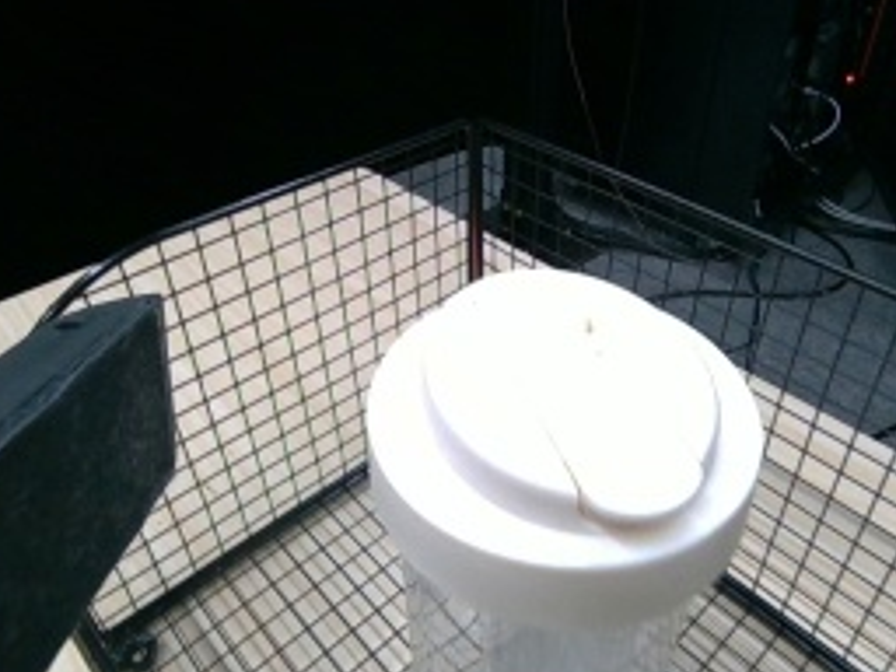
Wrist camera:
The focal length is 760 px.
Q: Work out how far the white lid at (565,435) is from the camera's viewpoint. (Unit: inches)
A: 5.6 in
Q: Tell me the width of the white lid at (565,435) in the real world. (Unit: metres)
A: 0.079 m
